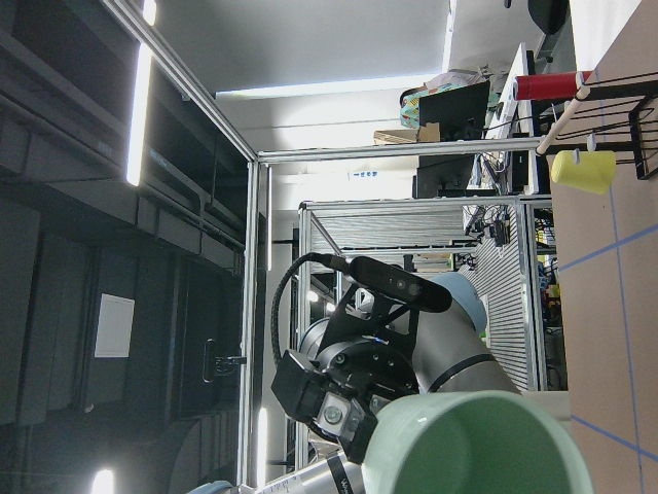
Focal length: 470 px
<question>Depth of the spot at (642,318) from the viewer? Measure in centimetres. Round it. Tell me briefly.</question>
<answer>Seen from the camera, the spot at (642,318) lies at a depth of 88 centimetres.</answer>
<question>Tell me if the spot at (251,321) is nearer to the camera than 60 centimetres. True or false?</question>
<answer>False</answer>
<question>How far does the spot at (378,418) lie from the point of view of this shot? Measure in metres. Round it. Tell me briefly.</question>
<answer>In this image, the depth of the spot at (378,418) is roughly 0.24 metres.</answer>
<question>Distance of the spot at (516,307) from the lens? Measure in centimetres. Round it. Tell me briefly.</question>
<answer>In this image, the depth of the spot at (516,307) is roughly 204 centimetres.</answer>
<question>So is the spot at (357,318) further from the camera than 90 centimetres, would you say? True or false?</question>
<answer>False</answer>
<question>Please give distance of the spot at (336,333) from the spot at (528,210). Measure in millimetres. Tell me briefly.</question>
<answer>Between the spot at (336,333) and the spot at (528,210), the distance is 1797 millimetres.</answer>
